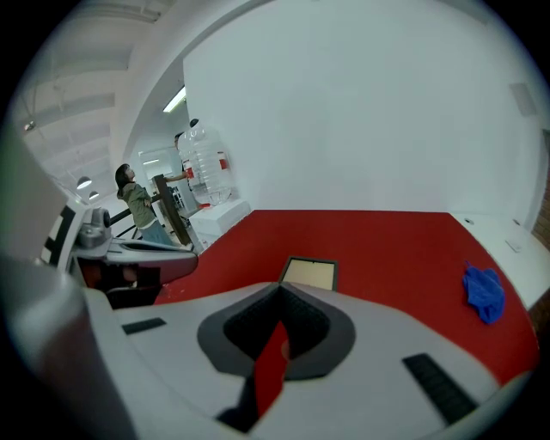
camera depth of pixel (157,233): 129.5 cm
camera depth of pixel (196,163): 59.3 cm
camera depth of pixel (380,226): 46.0 cm
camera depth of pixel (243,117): 60.3 cm
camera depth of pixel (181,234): 179.8 cm
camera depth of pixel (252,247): 51.5 cm
